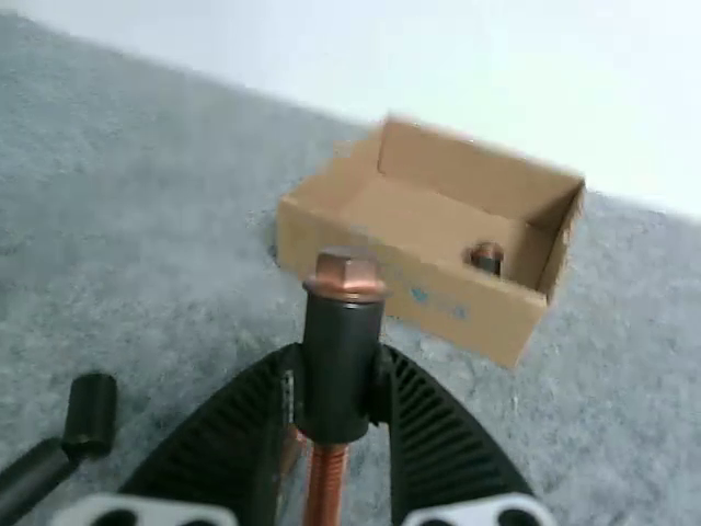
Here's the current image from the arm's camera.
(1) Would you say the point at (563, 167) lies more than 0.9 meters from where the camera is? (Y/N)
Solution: N.
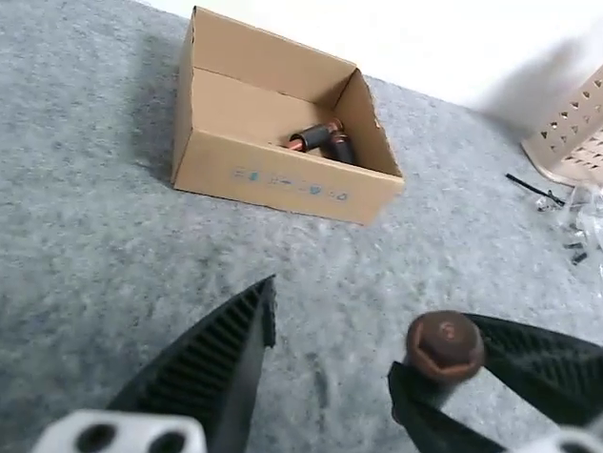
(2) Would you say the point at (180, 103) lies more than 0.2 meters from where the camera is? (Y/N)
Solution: Y.
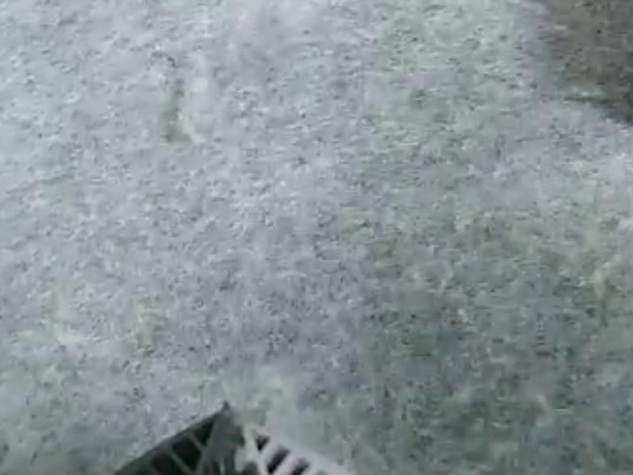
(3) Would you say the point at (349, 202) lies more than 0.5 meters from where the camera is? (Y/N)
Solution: N.
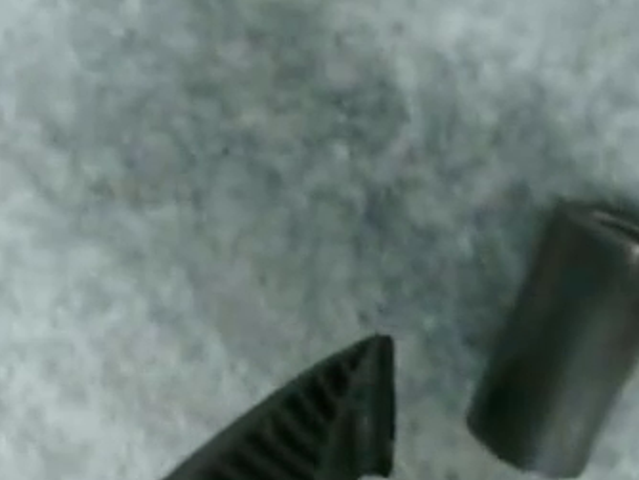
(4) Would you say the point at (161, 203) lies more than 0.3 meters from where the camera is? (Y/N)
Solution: N.
